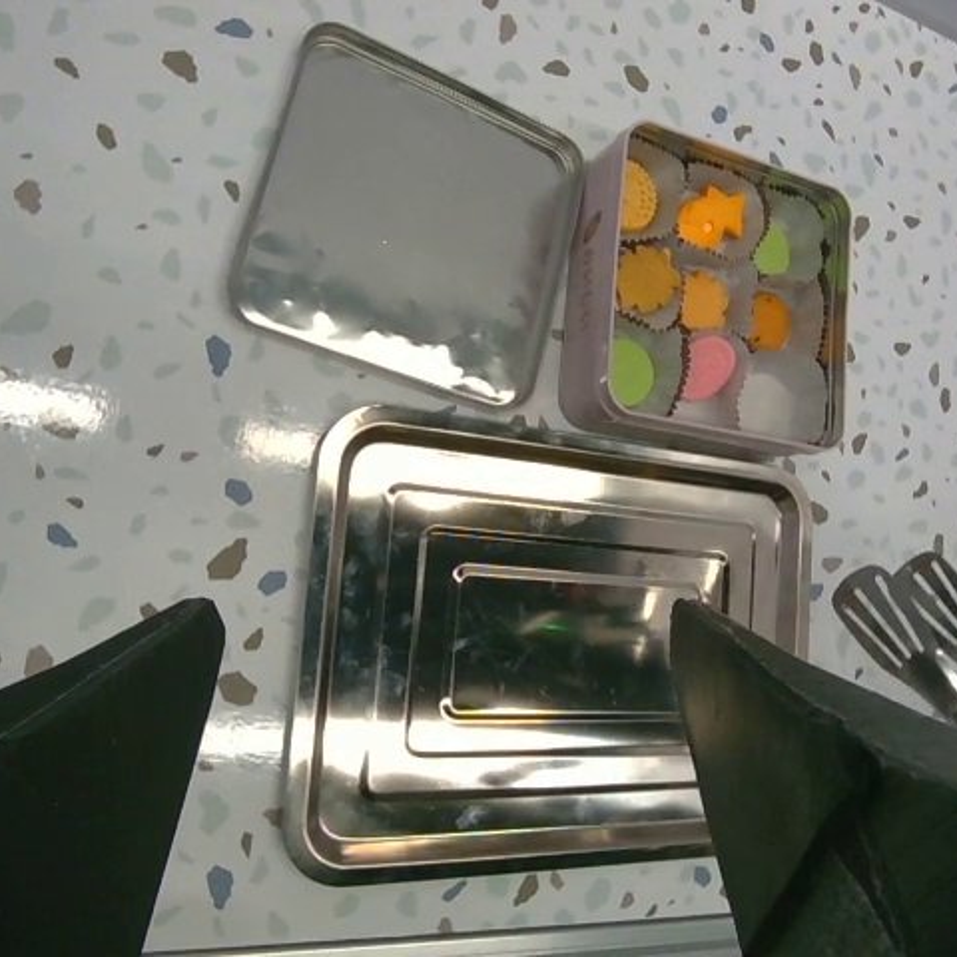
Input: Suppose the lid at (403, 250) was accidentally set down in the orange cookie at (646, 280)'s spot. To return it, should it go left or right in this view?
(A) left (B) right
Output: (A)
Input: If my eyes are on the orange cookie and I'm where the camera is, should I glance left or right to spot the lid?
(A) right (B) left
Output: (B)
